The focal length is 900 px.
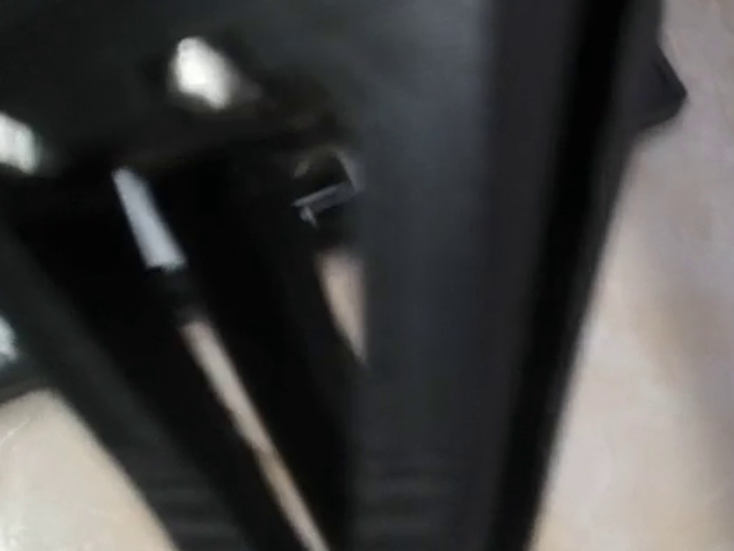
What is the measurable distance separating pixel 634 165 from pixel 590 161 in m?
0.202

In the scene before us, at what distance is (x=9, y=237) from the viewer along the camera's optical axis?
0.248 ft

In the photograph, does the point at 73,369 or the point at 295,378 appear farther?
the point at 295,378

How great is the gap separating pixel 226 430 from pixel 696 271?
21.4 centimetres

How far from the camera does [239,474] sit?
0.084 metres

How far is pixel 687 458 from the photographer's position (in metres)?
0.249

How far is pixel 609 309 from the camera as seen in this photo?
26.3 cm

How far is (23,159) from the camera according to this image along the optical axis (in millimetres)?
76

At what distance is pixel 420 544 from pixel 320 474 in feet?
0.116

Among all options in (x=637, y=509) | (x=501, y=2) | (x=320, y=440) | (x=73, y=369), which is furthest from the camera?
(x=637, y=509)

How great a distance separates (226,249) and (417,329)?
50mm

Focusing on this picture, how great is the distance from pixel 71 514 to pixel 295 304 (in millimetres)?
172

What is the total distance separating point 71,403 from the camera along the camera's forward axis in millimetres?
81

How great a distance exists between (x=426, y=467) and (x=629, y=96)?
4.5 centimetres

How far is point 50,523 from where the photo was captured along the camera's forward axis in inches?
9.74

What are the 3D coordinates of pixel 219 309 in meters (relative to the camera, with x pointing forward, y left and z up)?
(0.108, 0.018, -0.004)

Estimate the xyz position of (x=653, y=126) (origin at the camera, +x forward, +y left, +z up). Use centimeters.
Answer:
(28.0, -9.2, 4.8)

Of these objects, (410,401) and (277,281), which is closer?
(410,401)

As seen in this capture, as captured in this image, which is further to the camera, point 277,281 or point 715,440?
point 715,440

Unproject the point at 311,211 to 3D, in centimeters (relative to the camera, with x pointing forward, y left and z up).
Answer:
(25.8, 1.6, 1.8)

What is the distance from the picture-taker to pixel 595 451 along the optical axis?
0.250 metres

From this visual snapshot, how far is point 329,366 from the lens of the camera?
10.7 cm

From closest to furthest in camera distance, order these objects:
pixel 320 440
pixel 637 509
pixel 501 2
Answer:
pixel 501 2 → pixel 320 440 → pixel 637 509
